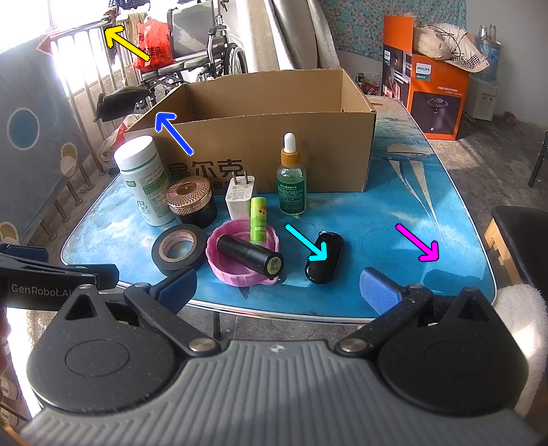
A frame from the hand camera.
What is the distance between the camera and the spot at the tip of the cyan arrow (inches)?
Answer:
9.6 inches
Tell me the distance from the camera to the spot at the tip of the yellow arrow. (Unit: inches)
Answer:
47.9 inches
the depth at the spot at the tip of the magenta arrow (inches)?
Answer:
9.6 inches
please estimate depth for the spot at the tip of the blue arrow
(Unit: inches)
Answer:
14.6 inches
